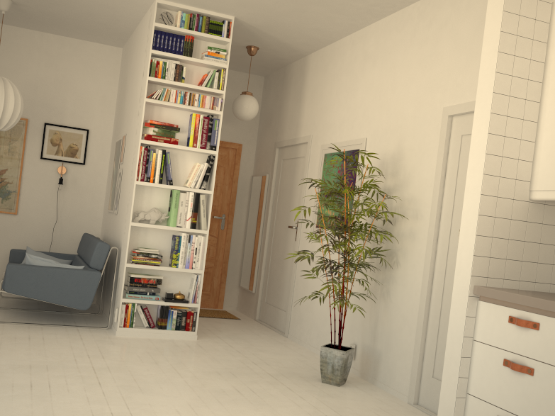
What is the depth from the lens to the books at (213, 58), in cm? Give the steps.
Edges: (200, 56), (226, 59)
Real size across the line of sight ≈ 23.3 cm
Size in the image = √((226 − 200)² + (59 − 56)²) = 26 px
Focal length ≈ 630 px
Depth = focal length × real size / size in the image = 630 × 23.3 / 26 = 564.6 cm
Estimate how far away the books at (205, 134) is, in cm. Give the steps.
Edges: (207, 115), (203, 148)
Real size across the line of sight ≈ 29.9 cm
Size in the image = √((207 − 203)² + (148 − 115)²) = 33 px
Depth = focal length × real size / size in the image = 630 × 29.9 / 33 = 570.8 cm
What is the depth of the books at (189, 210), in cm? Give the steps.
Edges: (191, 191), (187, 228)
Real size across the line of sight ≈ 33.5 cm
Size in the image = √((191 − 187)² + (228 − 191)²) = 37 px
Depth = focal length × real size / size in the image = 630 × 33.5 / 37 = 570.4 cm
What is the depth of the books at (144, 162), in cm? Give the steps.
Edges: (146, 146), (142, 181)
Real size across the line of sight ≈ 30.4 cm
Size in the image = √((146 − 142)² + (181 − 146)²) = 35 px
Depth = focal length × real size / size in the image = 630 × 30.4 / 35 = 547.2 cm
